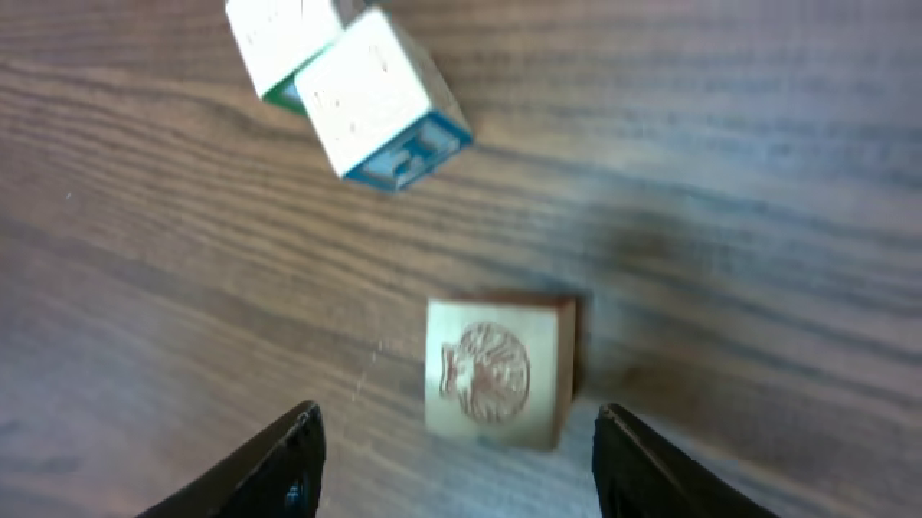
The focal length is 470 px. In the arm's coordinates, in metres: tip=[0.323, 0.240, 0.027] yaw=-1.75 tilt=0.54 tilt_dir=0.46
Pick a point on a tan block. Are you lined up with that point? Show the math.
Tan block: at (497, 373)
Where the gripper would land: (467, 417)
Offset right in the picture ≈ 0.006 m
Offset up in the picture ≈ 0.010 m
Picture right, in the arm's axes = (cos(yaw), sin(yaw)) = (cos(-1.75), sin(-1.75)) = (-0.178, -0.984)
Picture up, in the arm's axes = (-sin(yaw), cos(yaw)) = (0.984, -0.178)
Move = offset right × picture right + offset up × picture up = 0.006 × (-0.178, -0.984) + 0.010 × (0.984, -0.178) = (0.009, -0.008) m
New position = tip + move = (0.323, 0.240) + (0.009, -0.008) = (0.332, 0.232) m
Distance to move = √(0.009² + (-0.008)²) = 0.012 m
Lined up (within 0.02 m)? 0.012 < 0.02, so yes
